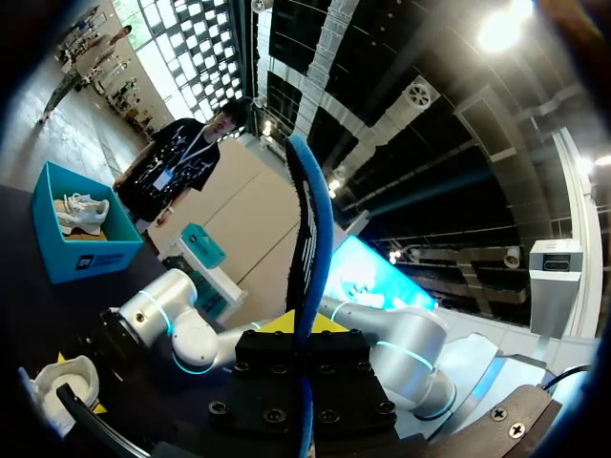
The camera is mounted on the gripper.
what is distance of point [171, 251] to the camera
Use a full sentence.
Seen from the camera, point [171, 251] lies at a depth of 1.50 metres.

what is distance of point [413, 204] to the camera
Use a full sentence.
Seen from the camera, point [413, 204] lies at a depth of 5.06 metres.

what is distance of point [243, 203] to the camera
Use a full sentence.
Seen from the camera, point [243, 203] lies at a depth of 2.15 metres.

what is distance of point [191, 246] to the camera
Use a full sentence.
Seen from the camera, point [191, 246] lies at a depth of 1.47 metres.

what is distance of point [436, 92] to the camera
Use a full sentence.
Seen from the camera, point [436, 92] lies at a depth of 2.35 metres.

